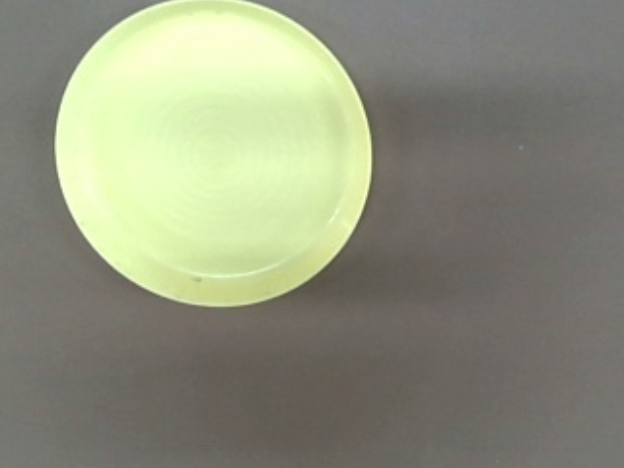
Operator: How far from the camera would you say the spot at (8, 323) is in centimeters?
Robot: Approx. 49.7 cm.
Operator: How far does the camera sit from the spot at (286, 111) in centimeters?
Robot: Approx. 44.9 cm.
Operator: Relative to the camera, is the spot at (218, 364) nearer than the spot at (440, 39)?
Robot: No.
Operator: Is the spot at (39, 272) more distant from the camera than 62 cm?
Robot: No.
